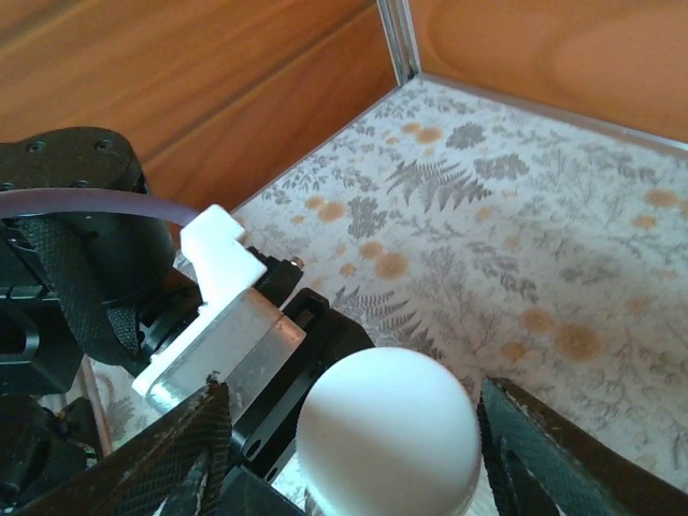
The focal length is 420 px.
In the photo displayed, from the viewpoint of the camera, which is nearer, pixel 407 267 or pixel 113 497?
pixel 113 497

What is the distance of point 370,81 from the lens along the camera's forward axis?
80.2 centimetres

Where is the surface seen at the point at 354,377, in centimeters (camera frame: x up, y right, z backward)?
(-2.5, 0.2, -9.2)

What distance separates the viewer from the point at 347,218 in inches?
23.26

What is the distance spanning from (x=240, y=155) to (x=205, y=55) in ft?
0.538

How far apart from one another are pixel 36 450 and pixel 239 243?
413 mm

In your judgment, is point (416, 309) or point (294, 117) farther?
point (294, 117)

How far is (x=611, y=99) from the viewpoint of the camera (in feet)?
1.784

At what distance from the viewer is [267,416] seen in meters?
0.163

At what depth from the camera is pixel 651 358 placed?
35.5 centimetres

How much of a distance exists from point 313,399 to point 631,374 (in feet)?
1.212

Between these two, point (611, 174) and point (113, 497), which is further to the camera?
point (611, 174)

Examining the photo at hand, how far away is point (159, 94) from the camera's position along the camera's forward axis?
59.9cm

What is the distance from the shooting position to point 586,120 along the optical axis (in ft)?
1.847

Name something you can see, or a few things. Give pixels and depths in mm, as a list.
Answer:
- white cap [387, 431]: 84 mm

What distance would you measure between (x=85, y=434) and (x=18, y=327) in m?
0.384

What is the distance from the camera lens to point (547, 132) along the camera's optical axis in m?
0.566

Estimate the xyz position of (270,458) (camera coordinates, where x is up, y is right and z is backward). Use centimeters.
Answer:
(-8.7, -3.3, -18.4)
